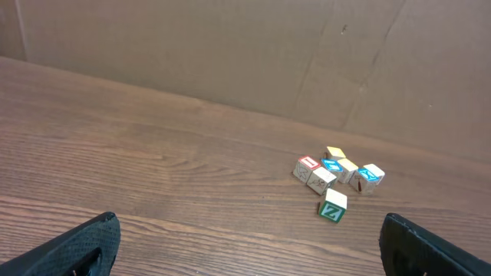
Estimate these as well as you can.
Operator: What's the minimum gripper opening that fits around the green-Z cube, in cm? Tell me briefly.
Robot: Looks like 3.1 cm.
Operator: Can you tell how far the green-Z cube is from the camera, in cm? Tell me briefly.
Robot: About 34.5 cm from the camera.
